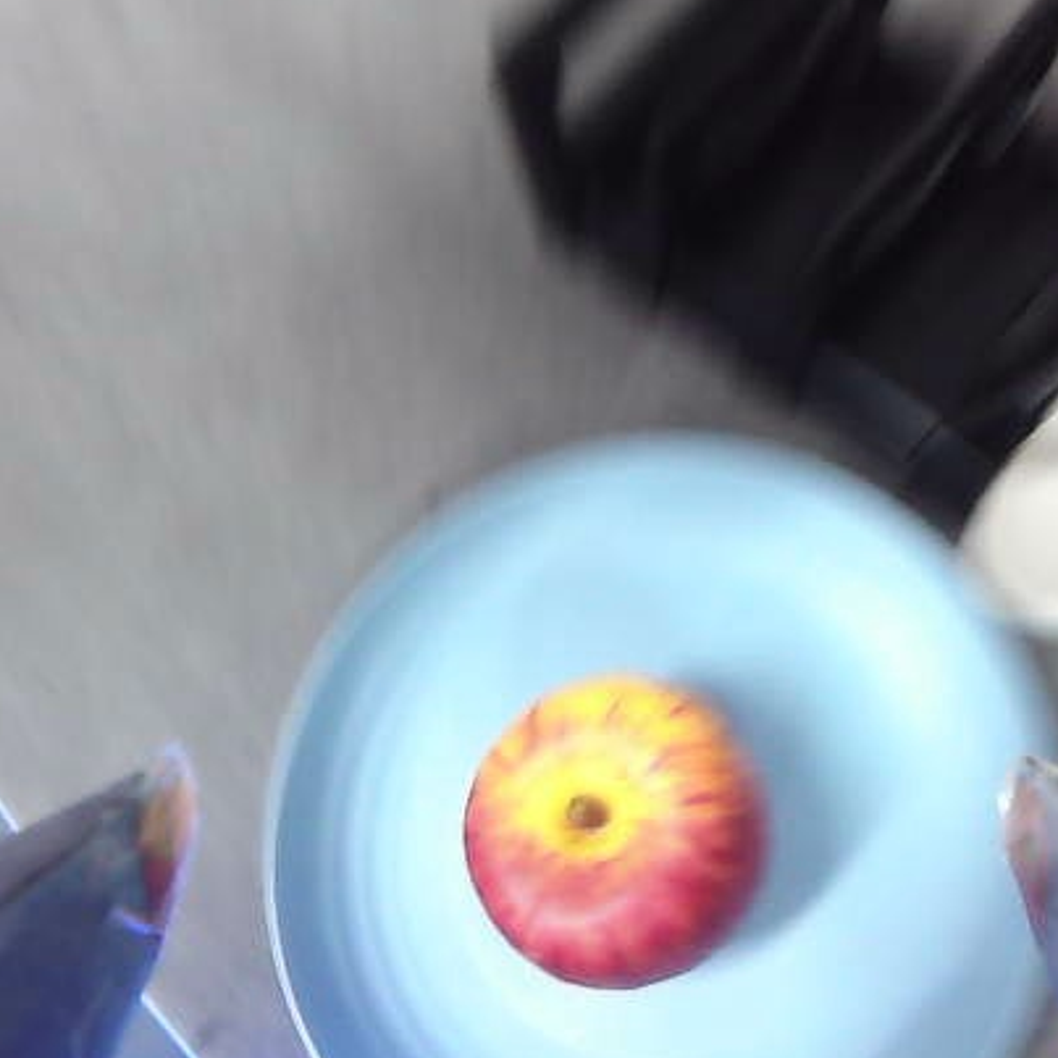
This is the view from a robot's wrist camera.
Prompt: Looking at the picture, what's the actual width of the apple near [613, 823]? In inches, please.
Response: 2.5

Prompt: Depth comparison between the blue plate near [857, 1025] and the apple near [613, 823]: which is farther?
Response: blue plate

